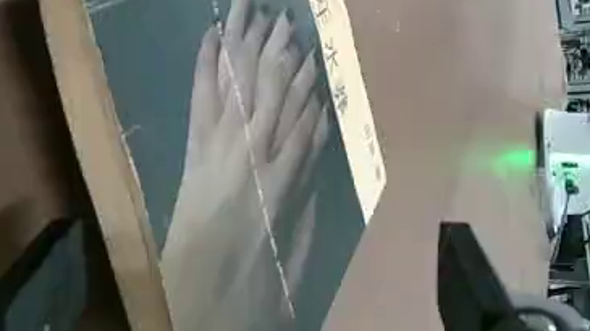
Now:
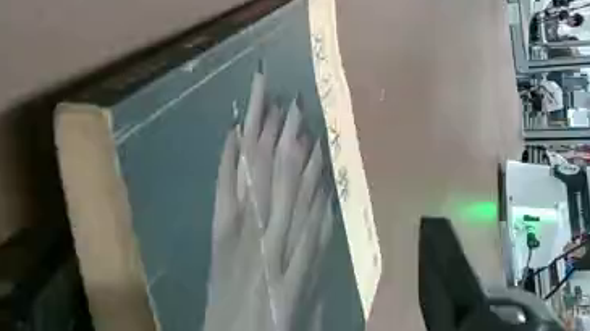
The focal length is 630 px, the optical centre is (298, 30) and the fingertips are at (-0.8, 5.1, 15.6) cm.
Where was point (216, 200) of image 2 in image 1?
[195, 83]
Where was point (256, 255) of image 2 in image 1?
[239, 139]
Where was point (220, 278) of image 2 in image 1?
[199, 149]
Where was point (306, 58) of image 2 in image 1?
out of view
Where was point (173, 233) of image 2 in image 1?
[149, 98]
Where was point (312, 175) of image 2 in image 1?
[304, 82]
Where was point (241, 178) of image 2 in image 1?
[222, 69]
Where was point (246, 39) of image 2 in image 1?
out of view
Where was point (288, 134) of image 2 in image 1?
[276, 41]
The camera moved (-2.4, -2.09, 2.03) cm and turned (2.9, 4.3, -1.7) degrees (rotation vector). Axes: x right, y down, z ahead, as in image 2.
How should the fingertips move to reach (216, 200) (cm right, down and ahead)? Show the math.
Same point in image 1: (195, 83)
Lens distortion: small
Corrected for the turn = (195, 83) rotated by (-2.9, -4.3, 1.7) degrees = (143, 112)
Shift in y = 112 - 200 = -88 px
Pixels from centre = 112 - 30 = 82 px
Depth = (focal length × move down - pixels from centre × move ahead) / shift = (630 × (-2.09) - 82 × 2.03) / (-88) = (-1316.7 - 166.46) / (-88) = -1483.16 / (-88) = 16.9 cm
Right of the camera = (x - centre x) × depth / focal length = (216 - 298) × 16.9 / 630 = -2.2 cm
Down from the camera = (y - centre y) × depth / focal length = (200 - 30) × 16.9 / 630 = 4.6 cm
From the fingertips = (right, down, depth) - fingertips = (-2.2, 4.6, 16.9) - (-0.8, 5.1, 15.6) = (-1.4, -0.5, 1.3) cm
Between the fingers? maybe
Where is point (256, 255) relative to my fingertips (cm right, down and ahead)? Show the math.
Same point in image 1: (239, 139)
Lens distortion: small
Corrected for the turn = (239, 139) rotated by (-2.9, -4.3, 1.7) degrees = (186, 171)
Shift in y = 171 - 255 = -84 px
Pixels from centre = 171 - 30 = 141 px
Depth = (focal length × move down - pixels from centre × move ahead) / shift = (630 × (-2.09) - 141 × 2.03) / (-84) = (-1316.7 - 286.23) / (-84) = -1602.93 / (-84) = 19.1 cm
Right of the camera = (x - centre x) × depth / focal length = (256 - 298) × 19.1 / 630 = -1.3 cm
Down from the camera = (y - centre y) × depth / focal length = (255 - 30) × 19.1 / 630 = 6.8 cm
From the fingertips = (right, down, depth) - fingertips = (-1.3, 6.8, 19.1) - (-0.8, 5.1, 15.6) = (-0.5, 1.7, 3.5) cm
Between the fingers? no
